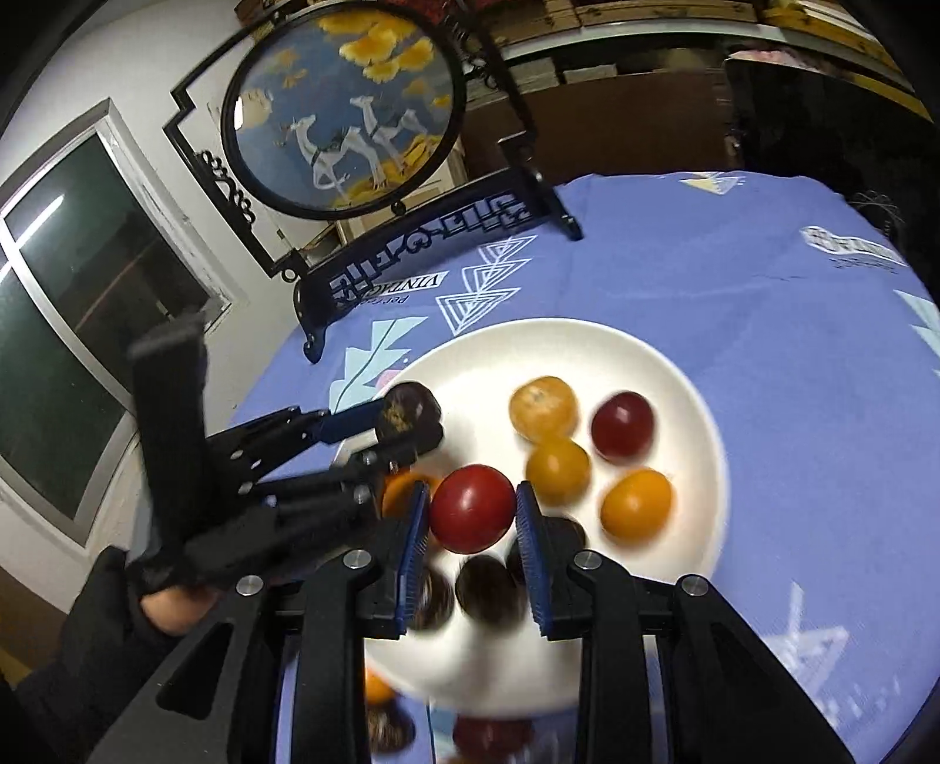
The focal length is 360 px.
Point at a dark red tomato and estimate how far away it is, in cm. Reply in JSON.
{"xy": [474, 502], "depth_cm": 11.4}
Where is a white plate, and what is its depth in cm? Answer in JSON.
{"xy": [458, 667], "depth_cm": 15.7}
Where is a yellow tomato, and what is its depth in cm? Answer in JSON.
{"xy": [634, 510], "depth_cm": 15.4}
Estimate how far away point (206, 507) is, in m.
0.108
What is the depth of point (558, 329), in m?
0.255
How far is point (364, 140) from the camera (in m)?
0.340
